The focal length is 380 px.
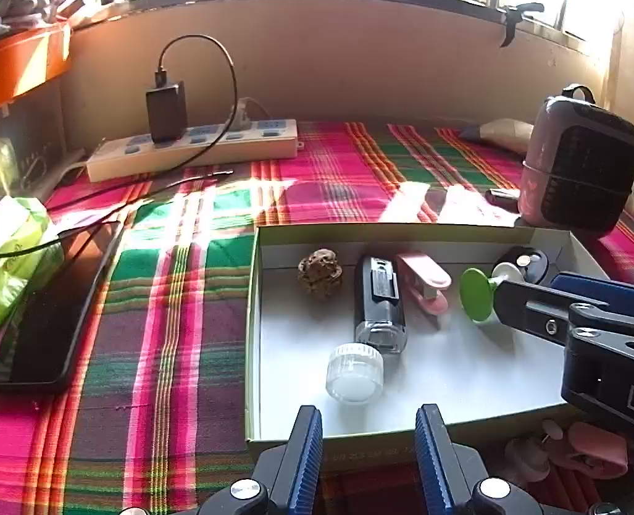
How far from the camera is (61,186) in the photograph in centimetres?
40.2

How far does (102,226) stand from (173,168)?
126 mm

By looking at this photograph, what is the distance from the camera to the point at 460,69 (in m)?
0.526

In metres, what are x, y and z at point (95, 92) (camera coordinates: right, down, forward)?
(-0.341, -0.263, 0.473)

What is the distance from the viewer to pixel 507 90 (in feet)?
1.789

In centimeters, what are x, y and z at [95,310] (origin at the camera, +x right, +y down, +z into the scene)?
(-15.4, 3.0, 23.0)

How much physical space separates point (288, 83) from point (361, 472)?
521 millimetres

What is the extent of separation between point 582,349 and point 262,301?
0.620 feet

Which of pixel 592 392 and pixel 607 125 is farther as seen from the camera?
pixel 607 125

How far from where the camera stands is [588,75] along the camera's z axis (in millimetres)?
522

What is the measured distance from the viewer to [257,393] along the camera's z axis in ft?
0.549

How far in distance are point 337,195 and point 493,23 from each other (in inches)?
17.02

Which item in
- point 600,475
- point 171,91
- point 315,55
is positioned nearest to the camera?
point 600,475

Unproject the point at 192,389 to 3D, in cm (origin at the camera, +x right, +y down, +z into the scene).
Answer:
(-6.7, 6.6, 18.4)

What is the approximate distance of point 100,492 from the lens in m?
0.135

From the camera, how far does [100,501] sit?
13.2 cm

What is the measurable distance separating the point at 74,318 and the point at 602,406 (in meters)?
0.275

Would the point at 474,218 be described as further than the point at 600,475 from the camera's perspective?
Yes

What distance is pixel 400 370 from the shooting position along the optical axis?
193mm

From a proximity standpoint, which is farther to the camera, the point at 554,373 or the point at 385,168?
the point at 385,168

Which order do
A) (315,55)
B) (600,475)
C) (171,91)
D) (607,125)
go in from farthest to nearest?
(315,55) > (171,91) > (607,125) > (600,475)

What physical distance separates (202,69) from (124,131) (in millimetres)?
151

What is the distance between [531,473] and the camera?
5.01 inches
